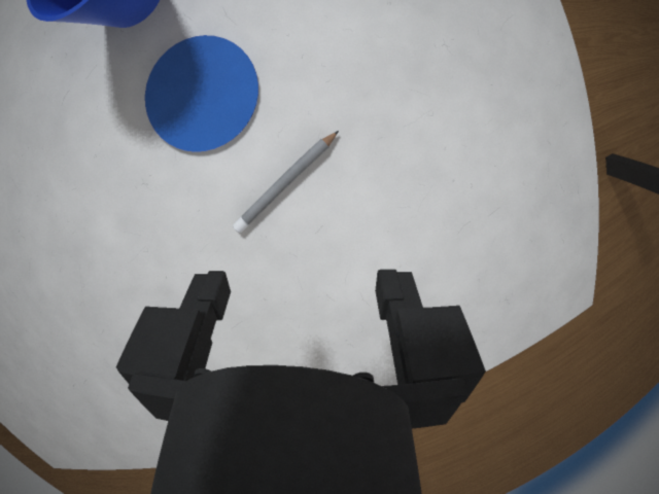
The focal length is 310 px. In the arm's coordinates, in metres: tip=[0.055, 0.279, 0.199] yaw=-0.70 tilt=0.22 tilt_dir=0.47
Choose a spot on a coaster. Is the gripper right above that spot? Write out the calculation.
Coaster: at (201, 93)
Where the gripper would land: (298, 197)
Gap right in the picture ≈ -0.067 m
Gap up in the picture ≈ 0.084 m
Picture right, in the arm's axes = (cos(yaw), sin(yaw)) = (cos(-0.70), sin(-0.70)) = (0.765, -0.644)
Picture up, in the arm's axes = (-sin(yaw), cos(yaw)) = (0.644, 0.765)
Move = gap right × picture right + gap up × picture up = -0.067 × (0.765, -0.644) + 0.084 × (0.644, 0.765) = (0.003, 0.107) m
Goal = tip + move = (0.055, 0.279) + (0.003, 0.107) = (0.058, 0.386) m
Distance to move = √(0.003² + 0.107²) = 0.107 m
Lined up (within 0.02 m)? 0.107 ≥ 0.02, so no
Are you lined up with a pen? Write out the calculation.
Pen: at (283, 182)
Where the gripper would land: (298, 197)
Gap right in the picture ≈ -0.010 m
Gap up in the picture ≈ 0.014 m
Picture right, in the arm's axes = (cos(yaw), sin(yaw)) = (cos(-0.70), sin(-0.70)) = (0.765, -0.644)
Picture up, in the arm's axes = (-sin(yaw), cos(yaw)) = (0.644, 0.765)
Move = gap right × picture right + gap up × picture up = -0.010 × (0.765, -0.644) + 0.014 × (0.644, 0.765) = (0.001, 0.017) m
Goal = tip + move = (0.055, 0.279) + (0.001, 0.017) = (0.056, 0.296) m
Distance to move = √(0.001² + 0.017²) = 0.017 m
Lined up (within 0.02 m)? 0.017 < 0.02, so yes
